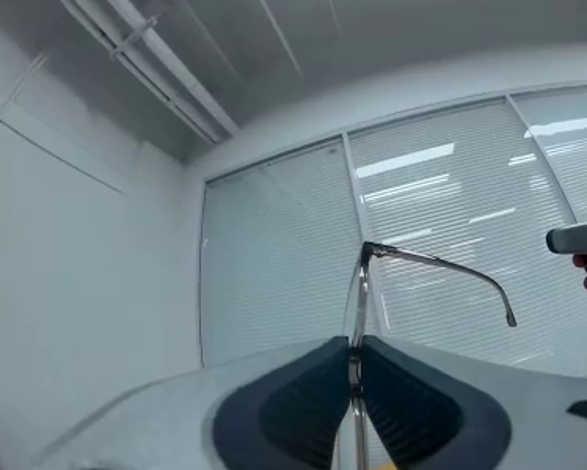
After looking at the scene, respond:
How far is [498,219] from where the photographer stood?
844 mm

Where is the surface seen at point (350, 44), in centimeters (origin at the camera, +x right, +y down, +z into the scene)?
(40.6, -161.1, 161.6)

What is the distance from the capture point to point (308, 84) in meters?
1.637

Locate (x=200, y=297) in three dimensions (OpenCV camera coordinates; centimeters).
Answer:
(-59.3, 39.2, 148.7)

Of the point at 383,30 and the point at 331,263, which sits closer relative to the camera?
the point at 331,263

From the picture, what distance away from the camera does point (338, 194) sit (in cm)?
126.8

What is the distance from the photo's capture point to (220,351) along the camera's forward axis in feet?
4.340

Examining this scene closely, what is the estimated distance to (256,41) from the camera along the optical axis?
1.798 m

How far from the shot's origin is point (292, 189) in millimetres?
1409

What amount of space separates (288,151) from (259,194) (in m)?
0.326

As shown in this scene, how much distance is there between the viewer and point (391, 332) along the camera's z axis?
3.109 ft

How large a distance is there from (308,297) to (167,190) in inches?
51.61

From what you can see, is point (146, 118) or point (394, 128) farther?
point (146, 118)

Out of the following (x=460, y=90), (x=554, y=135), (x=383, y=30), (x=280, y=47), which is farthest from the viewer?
(x=280, y=47)

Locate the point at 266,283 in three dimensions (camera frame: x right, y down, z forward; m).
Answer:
(-0.153, 0.265, 1.309)

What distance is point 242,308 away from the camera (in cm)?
133.0

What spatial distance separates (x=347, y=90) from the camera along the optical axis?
1.455 metres

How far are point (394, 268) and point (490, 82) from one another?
4.537 ft

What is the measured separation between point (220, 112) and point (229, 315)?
1350 mm

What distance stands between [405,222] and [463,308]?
0.488 m

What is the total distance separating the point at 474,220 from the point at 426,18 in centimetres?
192.3

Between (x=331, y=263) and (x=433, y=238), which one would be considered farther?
(x=331, y=263)

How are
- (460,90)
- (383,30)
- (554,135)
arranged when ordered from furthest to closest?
1. (383,30)
2. (460,90)
3. (554,135)
